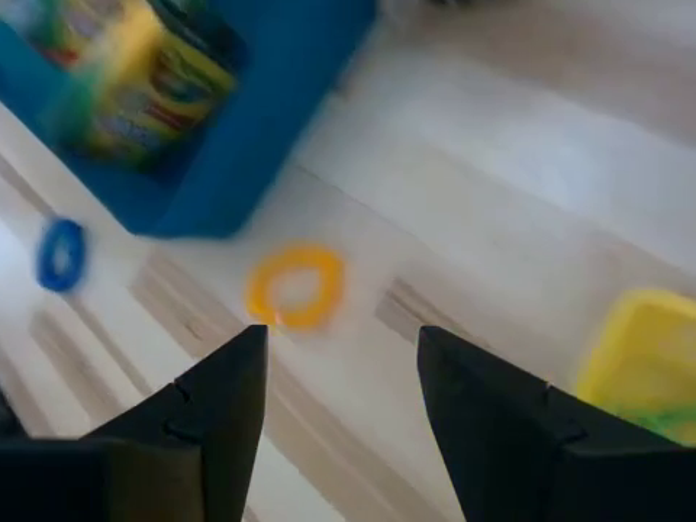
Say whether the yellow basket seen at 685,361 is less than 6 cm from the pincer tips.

no

